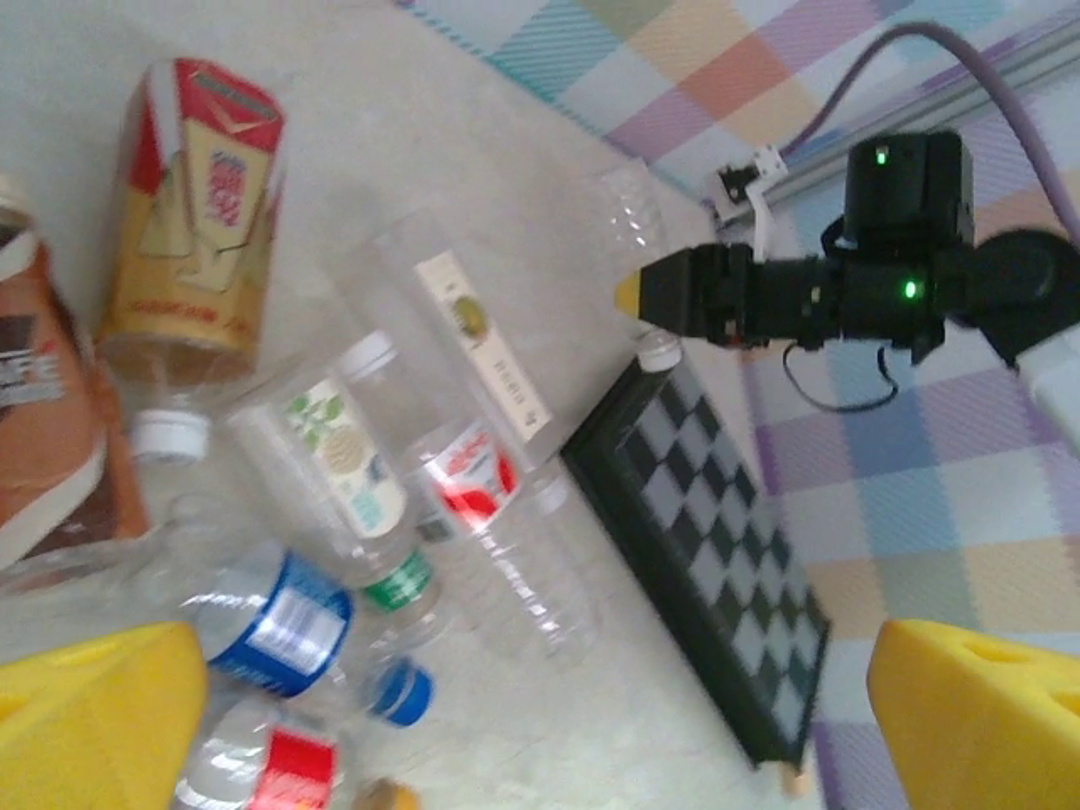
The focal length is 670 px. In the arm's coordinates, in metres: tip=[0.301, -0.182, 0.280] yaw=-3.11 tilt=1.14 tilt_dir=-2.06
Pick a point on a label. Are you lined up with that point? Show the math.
Label: pixel (503, 378)
Spot straight below the gripper: (40, 702)
Gap right in the image ≈ 0.177 m
Gap up in the image ≈ 0.182 m
Image right, in the arm's axes = (cos(yaw), sin(yaw)) = (cos(-3.11), sin(-3.11)) = (-1.000, -0.032)
Image up, in the arm's axes = (-sin(yaw), cos(yaw)) = (0.032, -1.000)
Move = gap right × image right + gap up × image up = 0.177 × (-1.000, -0.032) + 0.182 × (0.032, -1.000) = (-0.171, -0.188) m
New position = tip + move = (0.301, -0.182) + (-0.171, -0.188) = (0.130, -0.370) m
Length of the move = √((-0.171)² + (-0.188)²) = 0.254 m
Lined up (within 0.02 m)? 0.254 ≥ 0.02, so no
